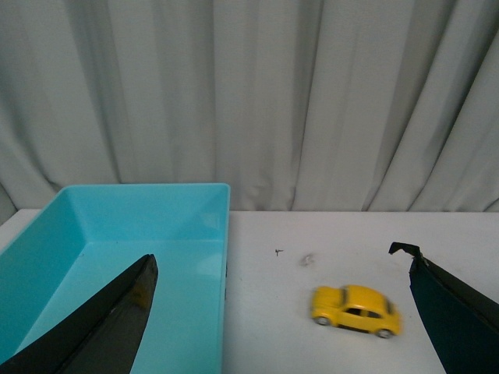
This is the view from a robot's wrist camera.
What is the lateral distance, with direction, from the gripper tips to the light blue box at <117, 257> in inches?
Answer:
Probably 8.1 in left.
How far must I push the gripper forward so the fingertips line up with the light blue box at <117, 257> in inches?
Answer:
About 10.9 in along the axis.
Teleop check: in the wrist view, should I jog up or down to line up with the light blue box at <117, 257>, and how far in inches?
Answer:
A correction of 9.8 in down.
